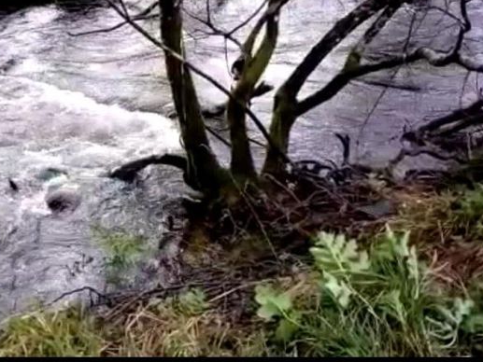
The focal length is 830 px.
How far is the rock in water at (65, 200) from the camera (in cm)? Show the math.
Opposite edges: (45, 200), (80, 200)
Physical size ≈ 23.9 cm
Size in pixels = 80 - 45 = 35 px
Distance from the camera = focal length * physical size / size in pixels = 830 * 23.9 / 35 = 566.8 cm
